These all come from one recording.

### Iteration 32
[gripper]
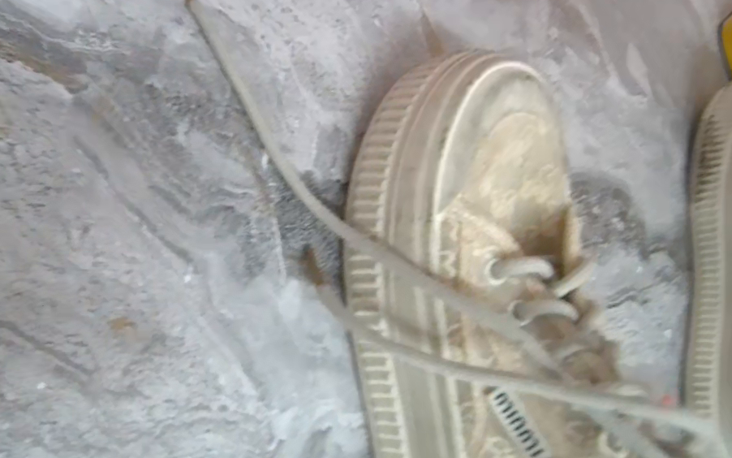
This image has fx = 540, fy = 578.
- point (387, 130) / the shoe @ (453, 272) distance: 5.7 centimeters

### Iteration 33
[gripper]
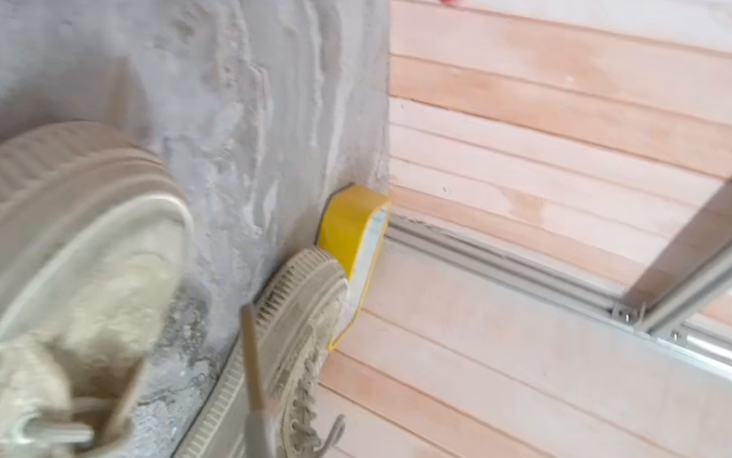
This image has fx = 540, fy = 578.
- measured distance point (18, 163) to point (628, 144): 56.3 centimeters
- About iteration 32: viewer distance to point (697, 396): 37.2 centimeters

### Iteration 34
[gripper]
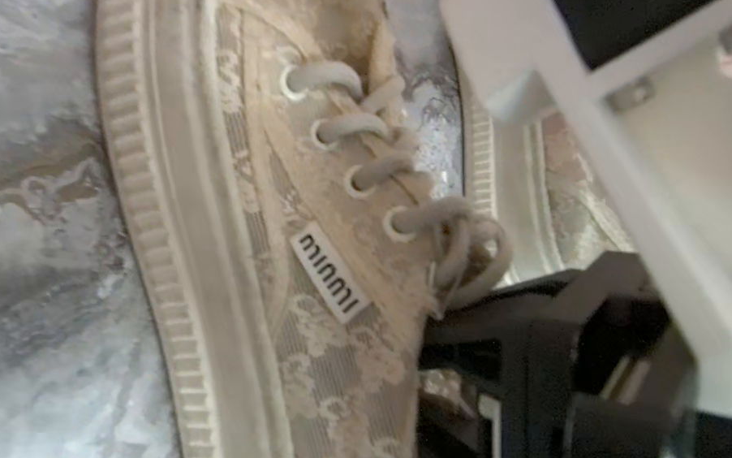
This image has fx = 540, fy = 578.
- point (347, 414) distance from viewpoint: 13.8 centimeters
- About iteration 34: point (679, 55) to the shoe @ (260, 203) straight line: 8.8 centimeters
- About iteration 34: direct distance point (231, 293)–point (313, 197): 3.2 centimeters

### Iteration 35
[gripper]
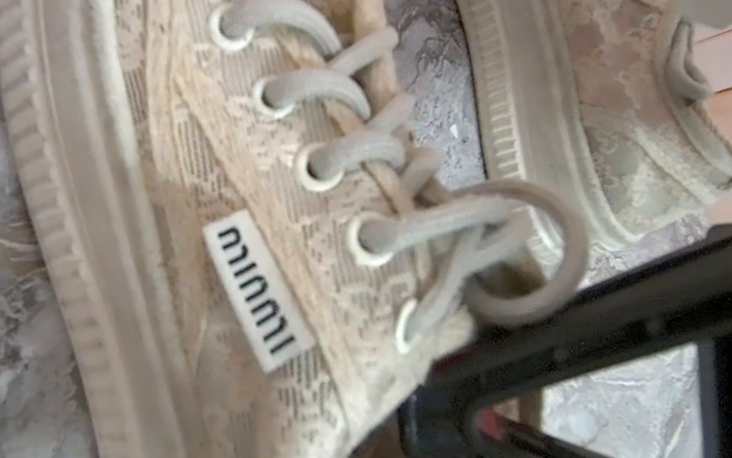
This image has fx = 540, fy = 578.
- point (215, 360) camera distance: 10.4 centimeters
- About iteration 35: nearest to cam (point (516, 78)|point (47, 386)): point (47, 386)
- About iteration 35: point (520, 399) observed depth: 12.6 centimeters
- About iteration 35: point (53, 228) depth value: 10.9 centimeters
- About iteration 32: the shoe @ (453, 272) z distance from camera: 19.9 centimeters
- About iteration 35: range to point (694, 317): 10.5 centimeters
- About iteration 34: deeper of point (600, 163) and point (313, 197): point (313, 197)
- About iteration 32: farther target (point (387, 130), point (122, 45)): point (387, 130)
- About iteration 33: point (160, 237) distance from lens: 17.4 centimeters
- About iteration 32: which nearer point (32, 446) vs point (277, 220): point (32, 446)
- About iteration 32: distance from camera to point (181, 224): 18.2 centimeters
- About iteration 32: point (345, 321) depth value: 20.1 centimeters
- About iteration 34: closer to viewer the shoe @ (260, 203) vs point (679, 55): point (679, 55)
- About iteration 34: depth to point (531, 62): 10.4 centimeters
